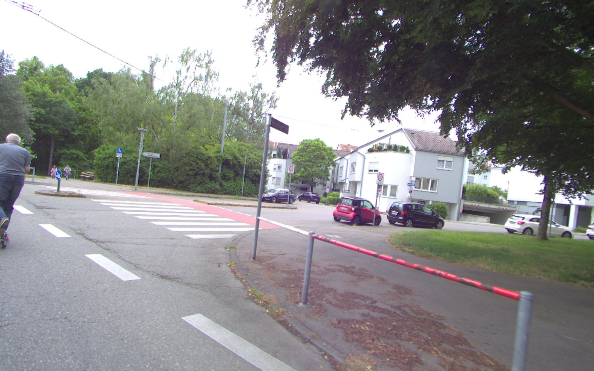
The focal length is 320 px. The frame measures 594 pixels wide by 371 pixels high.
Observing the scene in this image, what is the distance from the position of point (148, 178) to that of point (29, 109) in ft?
49.9

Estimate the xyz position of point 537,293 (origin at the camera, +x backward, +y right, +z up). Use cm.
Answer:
(-603, 449, -195)

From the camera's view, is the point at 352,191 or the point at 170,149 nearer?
the point at 170,149

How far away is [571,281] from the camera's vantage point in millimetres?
7328

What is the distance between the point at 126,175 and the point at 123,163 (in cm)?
105

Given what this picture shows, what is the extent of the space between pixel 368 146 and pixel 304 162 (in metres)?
19.3

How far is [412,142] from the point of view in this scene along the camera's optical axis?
39.6 m

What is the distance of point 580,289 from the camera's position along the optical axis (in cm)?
663

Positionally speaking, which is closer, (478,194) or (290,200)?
(290,200)

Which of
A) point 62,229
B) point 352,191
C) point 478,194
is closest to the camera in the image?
point 62,229

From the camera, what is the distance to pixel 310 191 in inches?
2763

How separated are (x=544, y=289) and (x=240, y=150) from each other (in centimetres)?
3079

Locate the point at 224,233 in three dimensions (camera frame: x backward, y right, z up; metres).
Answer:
(-10.15, -2.28, -1.45)

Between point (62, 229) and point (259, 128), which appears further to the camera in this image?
point (259, 128)

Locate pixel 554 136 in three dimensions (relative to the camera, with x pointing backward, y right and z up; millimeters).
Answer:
(-9884, 7797, 1432)

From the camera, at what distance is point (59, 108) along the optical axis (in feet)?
122

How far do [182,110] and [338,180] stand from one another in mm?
34967

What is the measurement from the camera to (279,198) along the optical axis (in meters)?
31.9

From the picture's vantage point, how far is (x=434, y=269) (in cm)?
740

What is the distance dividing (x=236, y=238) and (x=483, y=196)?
40307 mm

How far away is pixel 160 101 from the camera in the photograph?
29.9 metres

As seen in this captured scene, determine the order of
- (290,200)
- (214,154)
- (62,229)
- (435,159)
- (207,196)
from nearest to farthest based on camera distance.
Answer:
(62,229) → (207,196) → (214,154) → (290,200) → (435,159)

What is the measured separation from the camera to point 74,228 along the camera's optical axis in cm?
746
